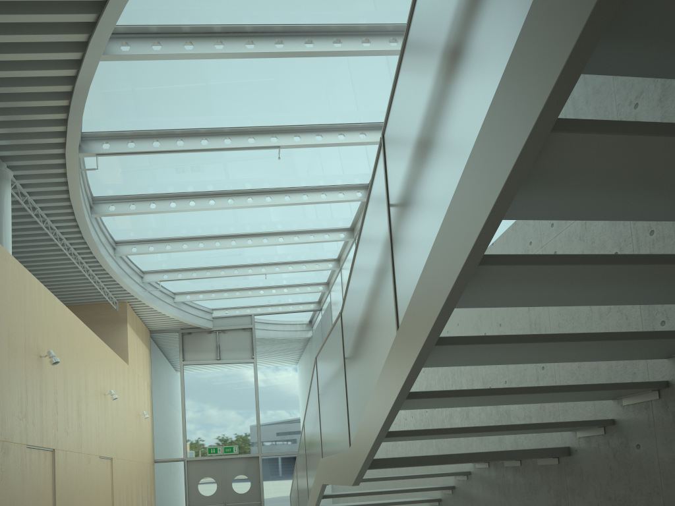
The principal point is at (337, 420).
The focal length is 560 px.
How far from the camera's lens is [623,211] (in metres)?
1.88

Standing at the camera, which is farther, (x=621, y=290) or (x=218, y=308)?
(x=218, y=308)

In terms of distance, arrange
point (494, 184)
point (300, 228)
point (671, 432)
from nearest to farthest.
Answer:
point (494, 184)
point (671, 432)
point (300, 228)

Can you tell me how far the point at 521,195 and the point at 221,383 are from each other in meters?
14.2

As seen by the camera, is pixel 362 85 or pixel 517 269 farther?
pixel 362 85

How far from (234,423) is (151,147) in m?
8.98

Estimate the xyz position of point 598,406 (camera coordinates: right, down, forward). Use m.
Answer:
(1.69, -0.09, 3.63)

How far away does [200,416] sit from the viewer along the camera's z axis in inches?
598

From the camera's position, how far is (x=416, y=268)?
2275mm

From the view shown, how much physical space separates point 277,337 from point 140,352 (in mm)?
3813

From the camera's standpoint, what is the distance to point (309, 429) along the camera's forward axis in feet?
21.1

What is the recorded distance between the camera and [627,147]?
4.89ft

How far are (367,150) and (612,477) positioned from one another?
645 centimetres

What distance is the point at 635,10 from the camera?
123cm

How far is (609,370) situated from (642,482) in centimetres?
72

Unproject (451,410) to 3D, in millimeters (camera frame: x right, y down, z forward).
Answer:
(1269, -108, 6215)

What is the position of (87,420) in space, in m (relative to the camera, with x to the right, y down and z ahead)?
(-3.91, 0.00, 8.75)

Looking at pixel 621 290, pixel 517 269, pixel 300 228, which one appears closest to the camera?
pixel 517 269

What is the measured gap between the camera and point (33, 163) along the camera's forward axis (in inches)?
256

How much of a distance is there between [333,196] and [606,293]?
303 inches

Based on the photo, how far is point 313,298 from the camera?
15.6 metres

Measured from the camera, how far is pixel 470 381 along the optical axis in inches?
223
